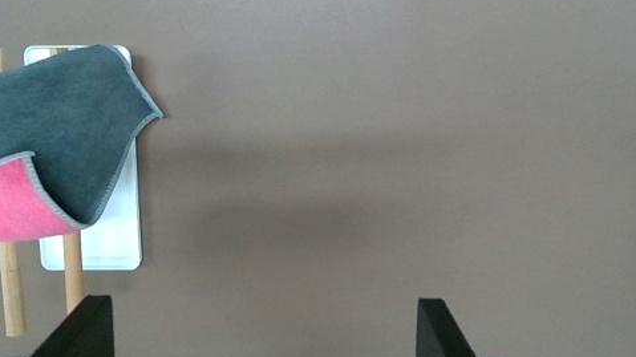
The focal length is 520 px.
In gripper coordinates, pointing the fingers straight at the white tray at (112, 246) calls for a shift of 19.2 centimeters left and 11.4 centimeters down.
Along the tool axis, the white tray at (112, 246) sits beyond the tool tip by 37.6 centimeters.
